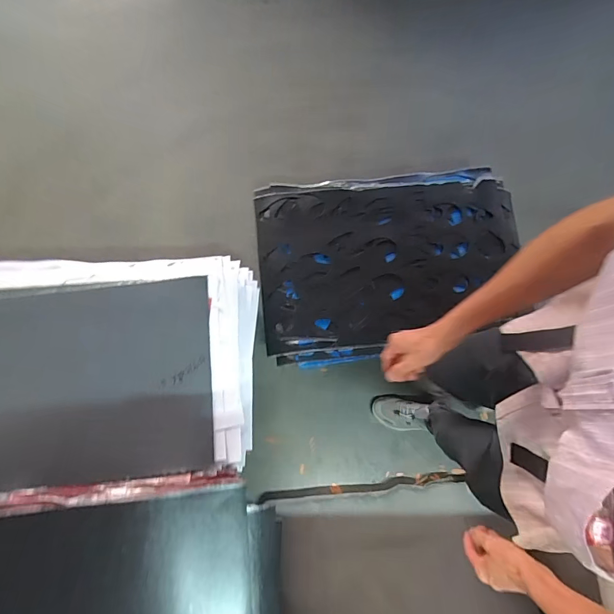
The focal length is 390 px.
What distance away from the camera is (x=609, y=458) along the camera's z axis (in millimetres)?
286

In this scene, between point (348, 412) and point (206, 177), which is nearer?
point (348, 412)

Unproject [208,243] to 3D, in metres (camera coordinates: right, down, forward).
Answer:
(-0.402, -0.258, 1.571)

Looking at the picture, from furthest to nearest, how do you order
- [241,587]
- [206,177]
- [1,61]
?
[1,61]
[206,177]
[241,587]

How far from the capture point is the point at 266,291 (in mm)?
1298

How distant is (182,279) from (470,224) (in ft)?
3.248

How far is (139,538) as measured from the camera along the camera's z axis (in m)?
0.685

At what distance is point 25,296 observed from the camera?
1196mm

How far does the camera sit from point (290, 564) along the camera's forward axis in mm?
1212

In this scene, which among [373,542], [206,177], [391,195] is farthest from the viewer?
[206,177]

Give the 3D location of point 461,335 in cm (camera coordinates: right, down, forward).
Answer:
(23.2, 4.3, 58.1)

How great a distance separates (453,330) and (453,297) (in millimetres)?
753

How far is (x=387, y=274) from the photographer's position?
1313 mm

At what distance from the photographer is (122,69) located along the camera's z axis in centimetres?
172.0

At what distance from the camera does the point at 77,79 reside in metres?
1.766

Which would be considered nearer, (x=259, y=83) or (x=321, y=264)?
(x=321, y=264)

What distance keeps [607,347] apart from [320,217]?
1.126 meters

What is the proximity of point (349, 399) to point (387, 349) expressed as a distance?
2.546 feet

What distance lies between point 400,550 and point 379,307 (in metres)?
0.778

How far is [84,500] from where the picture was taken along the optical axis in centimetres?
96.3

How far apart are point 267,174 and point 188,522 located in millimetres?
1326

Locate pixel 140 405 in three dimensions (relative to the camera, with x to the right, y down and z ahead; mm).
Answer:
(-458, 270, 1056)

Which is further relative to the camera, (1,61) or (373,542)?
(1,61)
